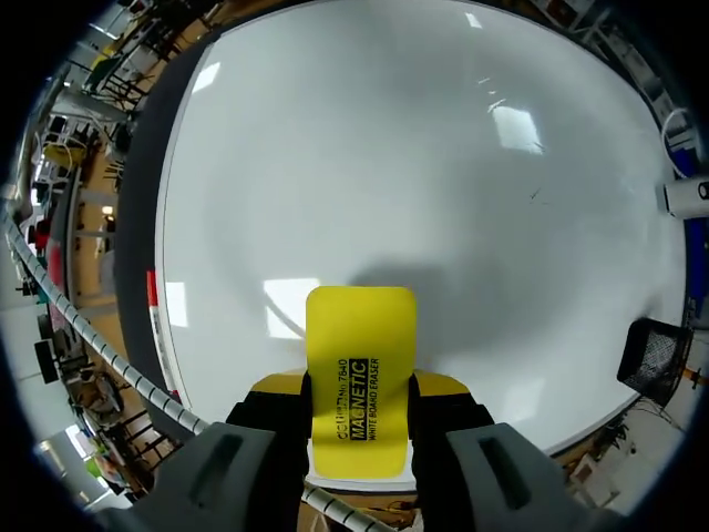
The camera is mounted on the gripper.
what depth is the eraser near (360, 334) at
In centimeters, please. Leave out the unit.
9.1
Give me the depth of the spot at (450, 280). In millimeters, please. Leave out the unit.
143
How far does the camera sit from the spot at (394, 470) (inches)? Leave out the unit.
3.2
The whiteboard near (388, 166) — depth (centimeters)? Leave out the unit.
14.4
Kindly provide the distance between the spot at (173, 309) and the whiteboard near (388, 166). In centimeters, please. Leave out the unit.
22.8
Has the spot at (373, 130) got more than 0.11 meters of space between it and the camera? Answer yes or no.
Yes.
